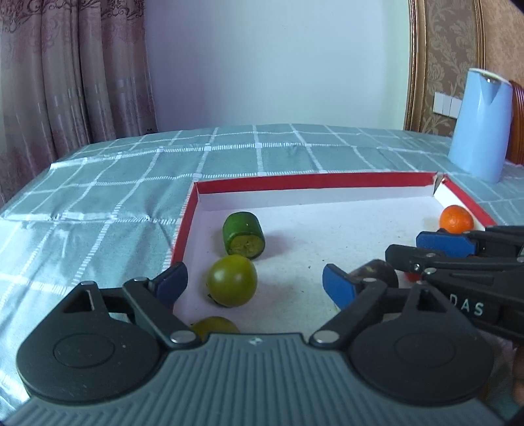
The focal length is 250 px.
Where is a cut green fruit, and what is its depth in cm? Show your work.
Pixel: (242, 234)
Edge pixels: (223, 239), (262, 232)
Apparent span = √((262 - 223)² + (239 - 232)²) = 40 px
True span ≈ 3.0 cm
Distance from the camera = focal length · true span / apparent span = 250 · 3.0 / 40 = 18.8 cm
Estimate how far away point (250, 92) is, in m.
1.02
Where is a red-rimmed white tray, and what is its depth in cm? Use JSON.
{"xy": [343, 219], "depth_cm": 24.0}
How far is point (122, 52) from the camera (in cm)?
83.7
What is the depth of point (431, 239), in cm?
15.8
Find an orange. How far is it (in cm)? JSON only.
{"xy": [455, 219], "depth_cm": 18.9}
